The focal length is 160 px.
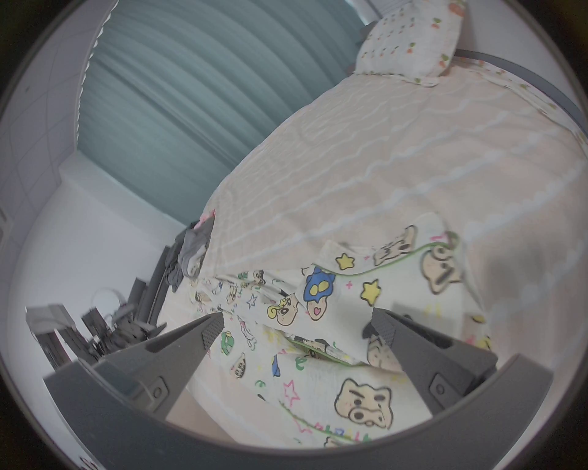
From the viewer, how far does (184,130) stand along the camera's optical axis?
1.200 meters

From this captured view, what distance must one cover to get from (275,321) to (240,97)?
5.204 feet

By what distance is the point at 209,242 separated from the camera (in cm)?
65.4

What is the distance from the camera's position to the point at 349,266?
0.168 meters

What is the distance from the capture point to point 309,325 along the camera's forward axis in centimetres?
15.2

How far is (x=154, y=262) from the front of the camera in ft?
6.262

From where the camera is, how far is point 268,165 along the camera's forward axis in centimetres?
62.3

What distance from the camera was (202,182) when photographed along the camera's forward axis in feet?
5.671

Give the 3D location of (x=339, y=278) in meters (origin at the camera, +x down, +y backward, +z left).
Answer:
(0.046, -0.160, -0.049)

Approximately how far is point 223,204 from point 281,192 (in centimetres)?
59.4

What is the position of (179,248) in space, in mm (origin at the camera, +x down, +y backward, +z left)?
(79, -809, 670)

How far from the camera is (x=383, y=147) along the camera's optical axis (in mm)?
230

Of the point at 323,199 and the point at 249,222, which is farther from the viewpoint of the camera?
the point at 249,222

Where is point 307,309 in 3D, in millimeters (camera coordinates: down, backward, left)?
(79, -161, -14)

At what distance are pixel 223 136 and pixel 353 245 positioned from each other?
1661mm

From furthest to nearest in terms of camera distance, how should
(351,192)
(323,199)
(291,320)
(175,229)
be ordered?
(175,229) → (323,199) → (351,192) → (291,320)

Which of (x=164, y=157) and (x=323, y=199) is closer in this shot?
(x=323, y=199)

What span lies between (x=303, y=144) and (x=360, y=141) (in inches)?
10.15

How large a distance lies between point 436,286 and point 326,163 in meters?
0.316

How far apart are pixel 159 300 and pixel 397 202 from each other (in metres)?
2.633

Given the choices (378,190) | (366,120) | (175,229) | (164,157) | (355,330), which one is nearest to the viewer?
(355,330)

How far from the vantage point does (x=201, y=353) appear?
0.063 metres

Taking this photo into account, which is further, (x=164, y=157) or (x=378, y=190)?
(x=164, y=157)
